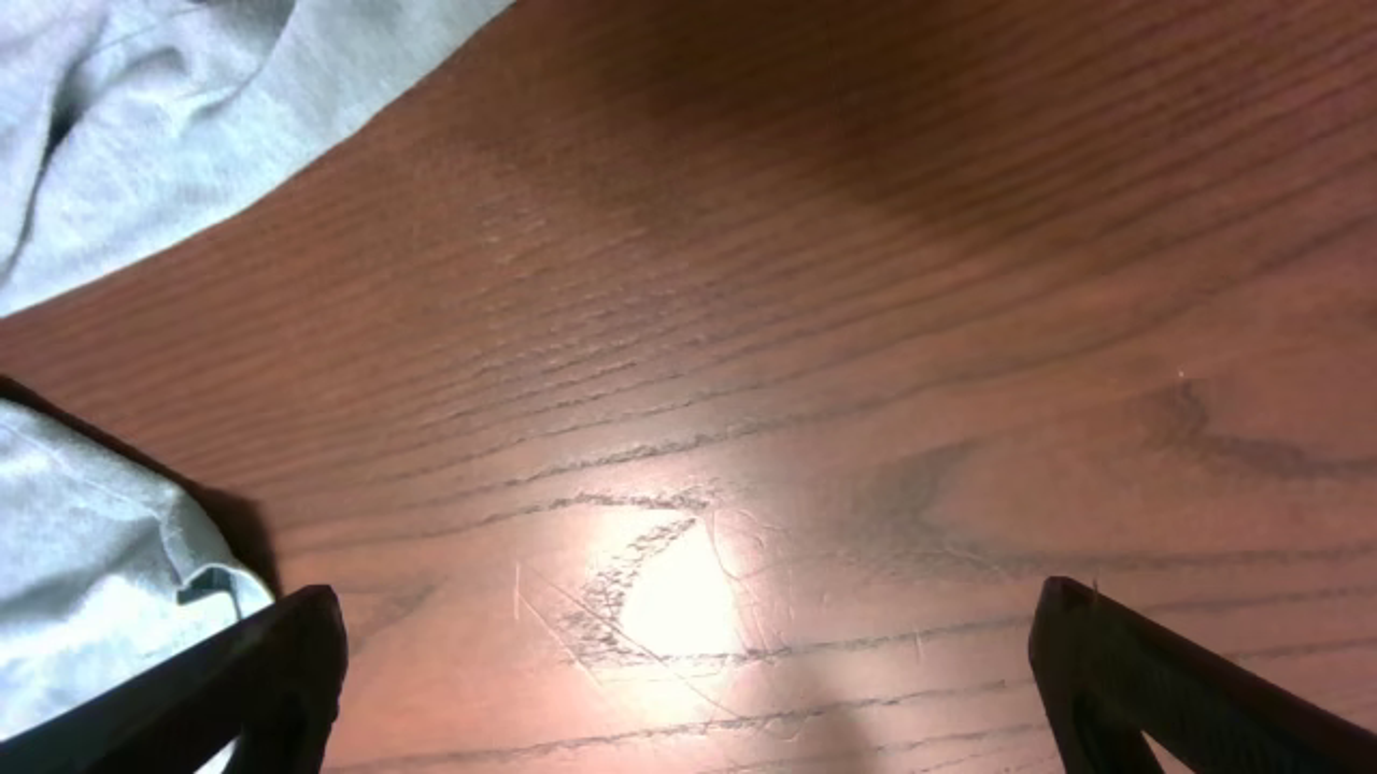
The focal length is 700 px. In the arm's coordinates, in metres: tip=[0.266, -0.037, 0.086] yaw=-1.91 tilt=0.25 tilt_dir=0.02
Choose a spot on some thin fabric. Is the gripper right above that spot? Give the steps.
Thin fabric: at (179, 97)
Going straight down, the gripper lands at: (715, 439)
Gap right in the image ≈ -0.144 m
Gap up in the image ≈ 0.090 m
Image right, in the arm's axes = (cos(yaw), sin(yaw)) = (cos(-1.91), sin(-1.91)) = (-0.333, -0.943)
Image up, in the arm's axes = (-sin(yaw), cos(yaw)) = (0.943, -0.333)
Move = gap right * image right + gap up * image up = -0.144 * (-0.333, -0.943) + 0.090 * (0.943, -0.333) = (0.133, 0.106) m
New position = tip + move = (0.266, -0.037) + (0.133, 0.106) = (0.399, 0.069) m
Distance to move = sqrt(0.133^2 + 0.106^2) = 0.170 m
Lined up (within 0.02 m)? 0.170 >= 0.02, so no
